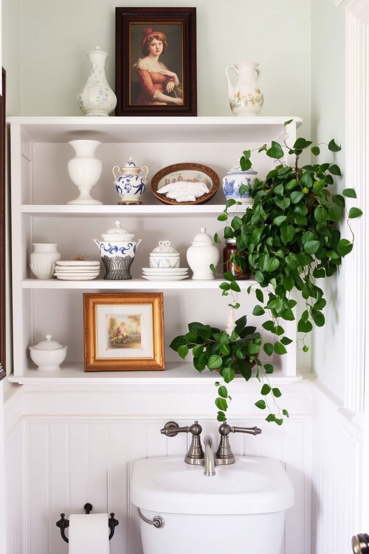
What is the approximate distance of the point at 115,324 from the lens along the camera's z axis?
6.07 ft

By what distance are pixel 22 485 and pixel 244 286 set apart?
108 centimetres

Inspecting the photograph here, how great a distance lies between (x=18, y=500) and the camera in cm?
175

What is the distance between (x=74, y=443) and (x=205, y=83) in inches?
57.0

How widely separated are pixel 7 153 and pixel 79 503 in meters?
1.30

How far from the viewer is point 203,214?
184cm

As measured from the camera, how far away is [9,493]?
164 centimetres

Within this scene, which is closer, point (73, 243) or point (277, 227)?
point (277, 227)

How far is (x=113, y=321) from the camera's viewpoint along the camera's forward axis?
185cm

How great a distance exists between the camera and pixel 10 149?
5.60ft

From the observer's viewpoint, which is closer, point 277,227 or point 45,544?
point 277,227

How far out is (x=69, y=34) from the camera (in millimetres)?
1895

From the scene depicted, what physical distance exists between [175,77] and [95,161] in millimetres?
449

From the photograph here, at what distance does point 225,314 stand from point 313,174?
0.69 metres

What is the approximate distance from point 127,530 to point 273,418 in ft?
2.45

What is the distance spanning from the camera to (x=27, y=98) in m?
1.89

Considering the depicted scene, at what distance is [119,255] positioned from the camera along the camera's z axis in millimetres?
1756

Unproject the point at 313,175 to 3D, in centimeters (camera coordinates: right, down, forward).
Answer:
(38, -30, 149)

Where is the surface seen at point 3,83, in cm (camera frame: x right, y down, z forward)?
(-58, -62, 159)

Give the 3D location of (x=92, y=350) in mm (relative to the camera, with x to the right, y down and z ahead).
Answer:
(-337, 270, 1825)
